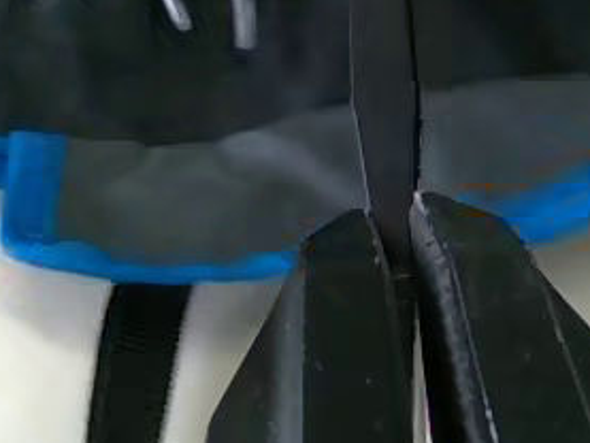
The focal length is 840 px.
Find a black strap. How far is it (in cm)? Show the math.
Pixel: (141, 324)
Opposite edges: (96, 372), (169, 387)
Size in pixels = sqrt((169 - 96)^2 + (387 - 372)^2) = 75 px
Physical size ≈ 1.4 cm
Depth = focal length * physical size / size in pixels = 840 * 1.4 / 75 = 15.7 cm
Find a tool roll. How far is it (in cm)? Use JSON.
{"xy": [118, 37], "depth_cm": 20.4}
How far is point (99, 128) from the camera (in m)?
0.187
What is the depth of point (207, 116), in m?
0.191
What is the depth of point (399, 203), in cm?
10.3
